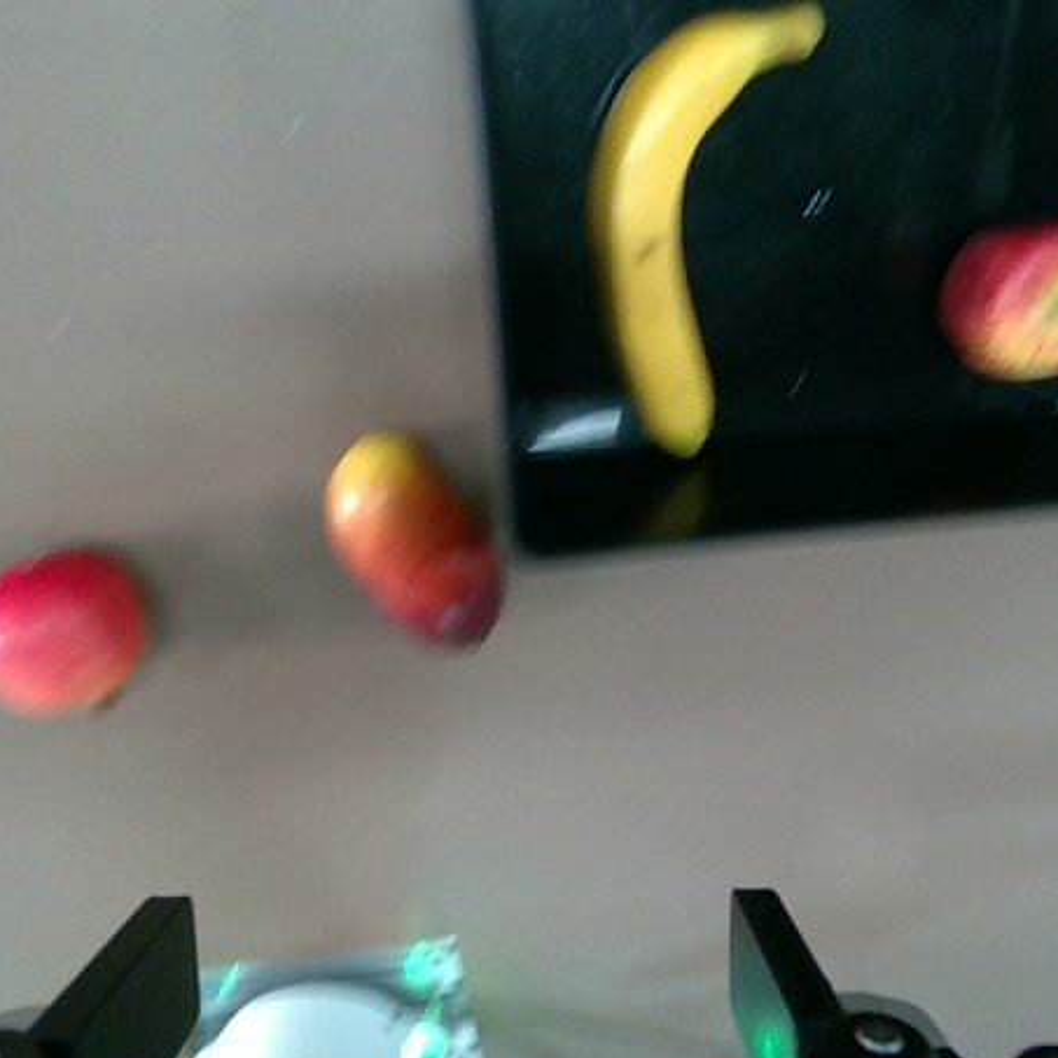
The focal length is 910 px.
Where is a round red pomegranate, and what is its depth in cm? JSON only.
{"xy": [57, 631], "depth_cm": 42.7}
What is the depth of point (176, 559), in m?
0.478
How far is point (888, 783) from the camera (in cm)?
60.3
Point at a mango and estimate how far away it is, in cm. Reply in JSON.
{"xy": [414, 538], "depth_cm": 43.1}
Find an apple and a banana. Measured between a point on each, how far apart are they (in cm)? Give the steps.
Apple: at (1035, 300), depth ≈ 39.2 cm
Banana: at (648, 223), depth ≈ 38.5 cm
Offset across the image ≈ 17.3 cm
Depth offset = 39.2 − 38.5 = 0.7 cm
Distance = √(offset across the image² + depth offset²) = √(17.3² + 0.7²) = 17.3 cm
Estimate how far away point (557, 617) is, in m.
0.519
